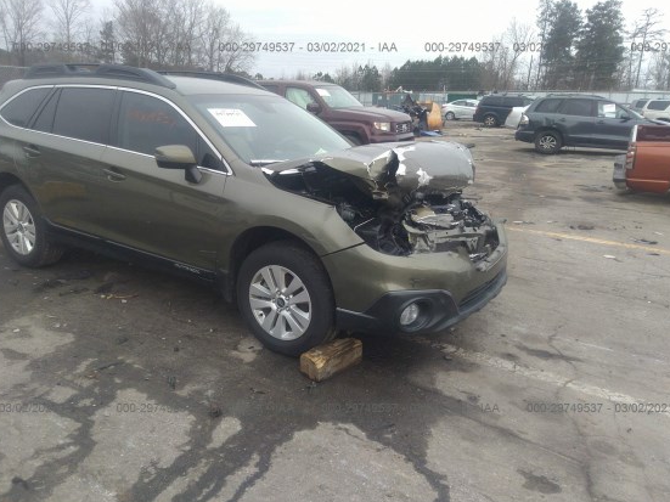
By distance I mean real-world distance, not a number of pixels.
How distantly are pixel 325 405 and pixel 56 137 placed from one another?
11.1 feet

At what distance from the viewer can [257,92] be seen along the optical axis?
5.15 meters

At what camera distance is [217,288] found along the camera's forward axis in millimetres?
4178

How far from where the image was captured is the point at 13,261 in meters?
5.65

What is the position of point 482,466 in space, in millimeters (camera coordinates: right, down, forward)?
(745, 1092, 2946)

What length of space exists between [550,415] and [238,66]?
3905 cm

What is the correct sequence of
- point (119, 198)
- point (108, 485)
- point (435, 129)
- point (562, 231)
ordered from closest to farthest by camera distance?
point (108, 485) → point (119, 198) → point (562, 231) → point (435, 129)

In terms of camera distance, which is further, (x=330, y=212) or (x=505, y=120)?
(x=505, y=120)

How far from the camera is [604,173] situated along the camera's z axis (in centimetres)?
1392

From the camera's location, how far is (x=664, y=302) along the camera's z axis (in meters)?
5.37

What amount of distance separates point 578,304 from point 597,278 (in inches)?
35.0

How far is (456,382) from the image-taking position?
12.3 ft

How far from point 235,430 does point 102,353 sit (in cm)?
137

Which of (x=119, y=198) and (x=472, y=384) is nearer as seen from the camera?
(x=472, y=384)

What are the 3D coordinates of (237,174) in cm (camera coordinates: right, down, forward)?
(-67, -52, 395)

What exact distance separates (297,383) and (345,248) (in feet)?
3.00

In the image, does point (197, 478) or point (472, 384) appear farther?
point (472, 384)

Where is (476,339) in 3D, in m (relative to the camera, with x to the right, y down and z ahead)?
(1.06, 0.67, 4.40)

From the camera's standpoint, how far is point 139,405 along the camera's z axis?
3.33 metres

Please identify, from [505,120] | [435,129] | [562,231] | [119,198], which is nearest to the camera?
[119,198]

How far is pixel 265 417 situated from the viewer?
3.26m

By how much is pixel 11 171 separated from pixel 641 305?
19.2 feet

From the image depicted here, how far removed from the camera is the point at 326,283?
363 centimetres
